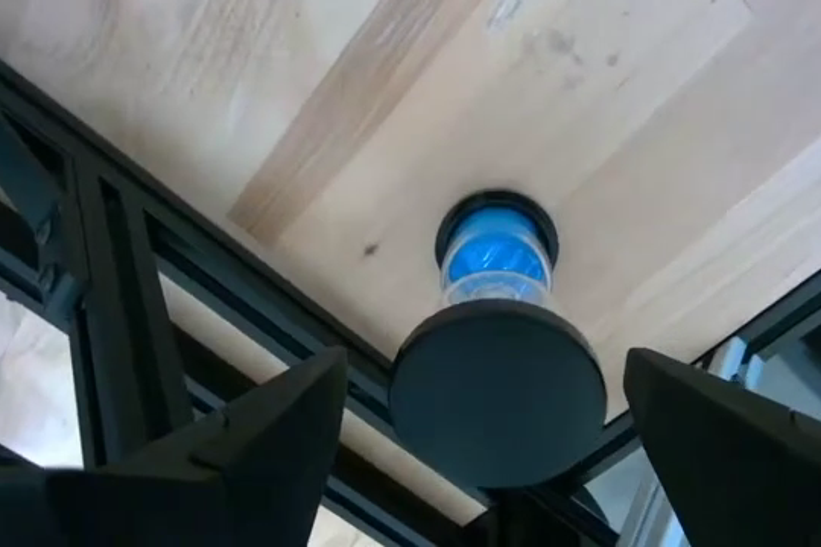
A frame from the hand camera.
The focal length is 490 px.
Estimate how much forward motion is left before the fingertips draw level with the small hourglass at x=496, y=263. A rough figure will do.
about 0.06 m
